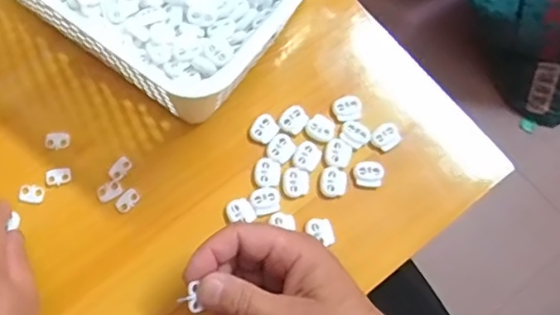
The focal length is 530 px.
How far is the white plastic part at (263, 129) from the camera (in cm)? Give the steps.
Edge pixels: (273, 117), (251, 140)
Actual size ≈ 2.4 cm
Size in pixels = √((273 − 251)² + (140 − 117)²) = 32 px
Depth = focal length × actual size / size in pixels = 530 × 2.4 / 32 = 39.8 cm
